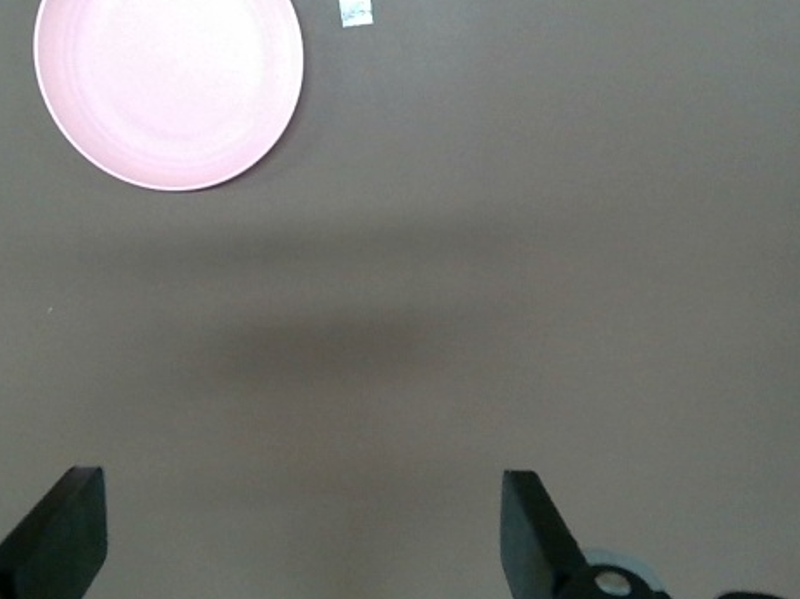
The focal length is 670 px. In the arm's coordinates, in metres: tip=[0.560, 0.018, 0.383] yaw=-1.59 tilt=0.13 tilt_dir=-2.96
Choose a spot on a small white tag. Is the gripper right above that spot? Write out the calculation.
Small white tag: pixel (357, 6)
Where the gripper would land: (322, 204)
Gap right in the image ≈ 0.031 m
Gap up in the image ≈ 0.155 m
Image right, in the arm's axes = (cos(yaw), sin(yaw)) = (cos(-1.59), sin(-1.59)) = (-0.019, -1.000)
Image up, in the arm's axes = (-sin(yaw), cos(yaw)) = (1.000, -0.019)
Move = gap right × image right + gap up × image up = 0.031 × (-0.019, -1.000) + 0.155 × (1.000, -0.019) = (0.154, -0.034) m
New position = tip + move = (0.560, 0.018) + (0.154, -0.034) = (0.714, -0.016) m
Distance to move = √(0.154² + (-0.034)²) = 0.158 m
Lined up (within 0.02 m)? 0.158 ≥ 0.02, so no
